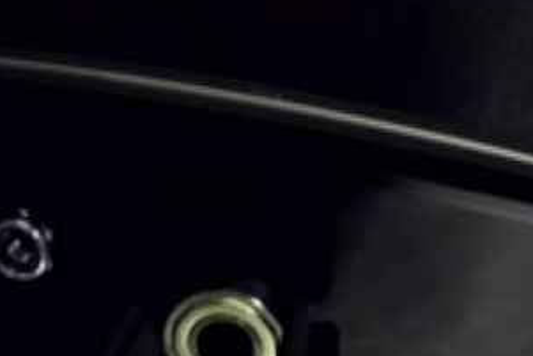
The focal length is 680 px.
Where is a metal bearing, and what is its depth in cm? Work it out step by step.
Pixel: (211, 309)
Edges: (163, 344), (278, 344)
Apparent size = 278 − 163 = 115 px
True size ≈ 3.2 cm
Distance from the camera = focal length × true size ÷ apparent size = 680 × 3.2 ÷ 115 = 18.9 cm
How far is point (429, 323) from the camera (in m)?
0.183
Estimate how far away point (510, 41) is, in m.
1.061
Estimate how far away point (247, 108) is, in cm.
17.6
